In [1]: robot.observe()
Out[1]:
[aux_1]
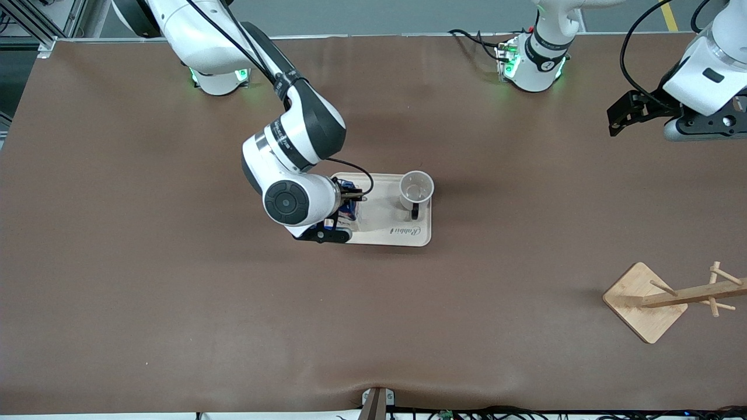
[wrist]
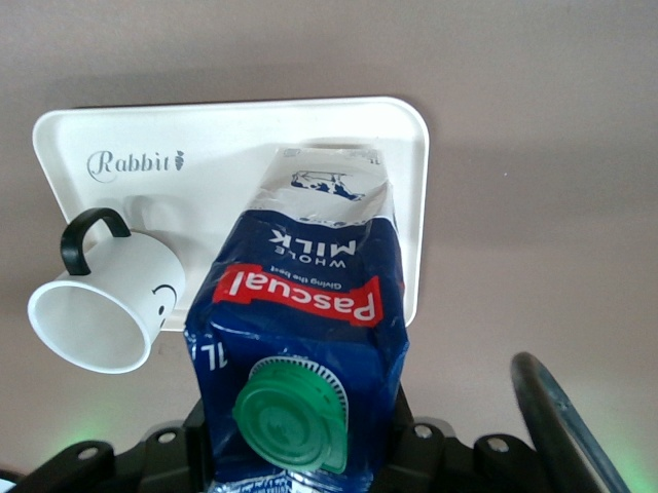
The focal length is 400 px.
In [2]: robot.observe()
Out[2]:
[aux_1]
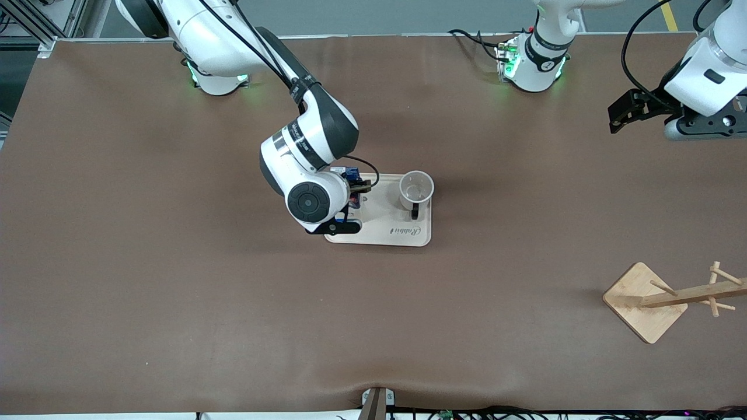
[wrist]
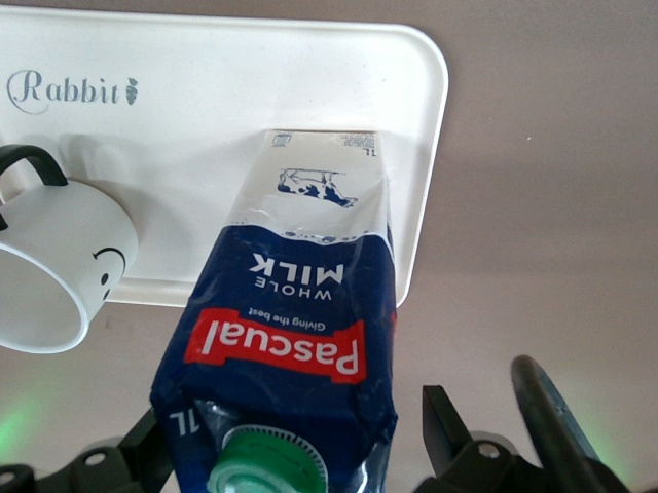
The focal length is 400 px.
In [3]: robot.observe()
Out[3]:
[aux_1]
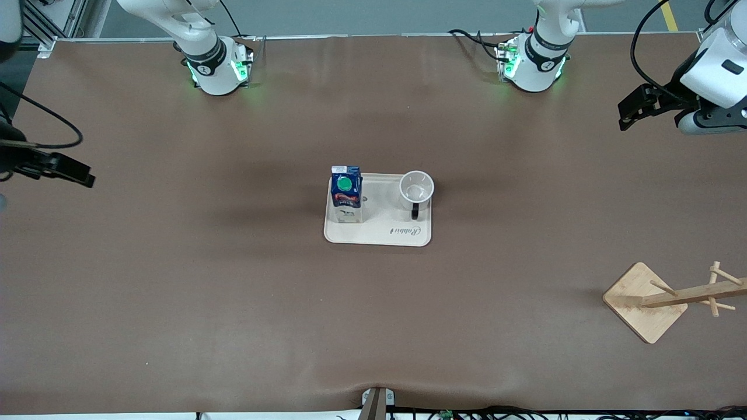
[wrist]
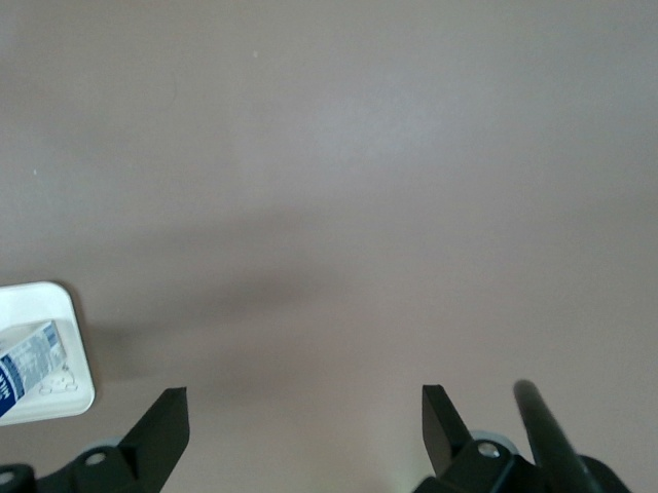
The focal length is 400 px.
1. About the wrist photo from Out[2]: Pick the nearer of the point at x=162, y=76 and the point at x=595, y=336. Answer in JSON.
{"estimate": "point at x=162, y=76"}
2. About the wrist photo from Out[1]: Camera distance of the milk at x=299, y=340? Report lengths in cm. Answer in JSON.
{"estimate_cm": 9.7}
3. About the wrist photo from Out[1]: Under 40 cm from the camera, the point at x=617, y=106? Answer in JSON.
{"estimate": true}
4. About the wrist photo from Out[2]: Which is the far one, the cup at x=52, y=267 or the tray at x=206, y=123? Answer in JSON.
{"estimate": "tray"}
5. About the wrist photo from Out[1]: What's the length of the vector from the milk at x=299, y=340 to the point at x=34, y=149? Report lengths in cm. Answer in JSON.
{"estimate_cm": 35.3}
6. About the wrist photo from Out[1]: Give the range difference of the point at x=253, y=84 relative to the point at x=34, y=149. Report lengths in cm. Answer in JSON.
{"estimate_cm": -4.5}
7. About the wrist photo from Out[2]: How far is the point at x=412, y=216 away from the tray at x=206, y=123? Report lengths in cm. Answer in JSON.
{"estimate_cm": 15.5}
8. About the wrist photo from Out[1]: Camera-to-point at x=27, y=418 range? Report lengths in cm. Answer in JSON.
{"estimate_cm": 55.5}
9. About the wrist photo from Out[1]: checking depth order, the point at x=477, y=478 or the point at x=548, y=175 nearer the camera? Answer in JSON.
{"estimate": "point at x=477, y=478"}
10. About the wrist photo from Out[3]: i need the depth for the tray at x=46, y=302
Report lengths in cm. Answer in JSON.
{"estimate_cm": 60.2}
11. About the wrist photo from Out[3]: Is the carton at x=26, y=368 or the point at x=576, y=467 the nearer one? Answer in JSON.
{"estimate": "point at x=576, y=467"}
